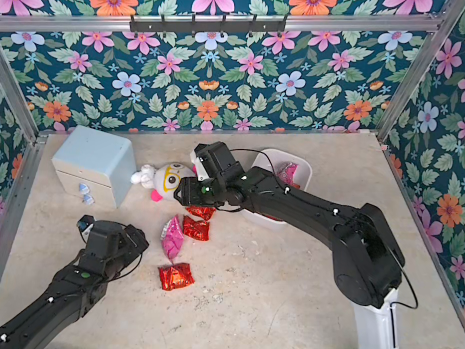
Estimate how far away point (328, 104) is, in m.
1.18
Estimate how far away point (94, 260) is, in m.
0.68
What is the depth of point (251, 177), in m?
0.69
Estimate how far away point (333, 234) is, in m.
0.55
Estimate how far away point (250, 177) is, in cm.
69.5
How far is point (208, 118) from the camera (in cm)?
121.5
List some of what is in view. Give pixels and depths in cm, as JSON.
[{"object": "small white plush bunny", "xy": [144, 175], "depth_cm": 105.7}]
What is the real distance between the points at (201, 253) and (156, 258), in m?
0.12
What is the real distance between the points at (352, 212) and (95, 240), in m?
0.44
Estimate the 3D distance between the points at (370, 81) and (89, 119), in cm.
89.7
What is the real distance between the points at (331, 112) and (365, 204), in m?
0.72
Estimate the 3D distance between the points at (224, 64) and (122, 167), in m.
0.42
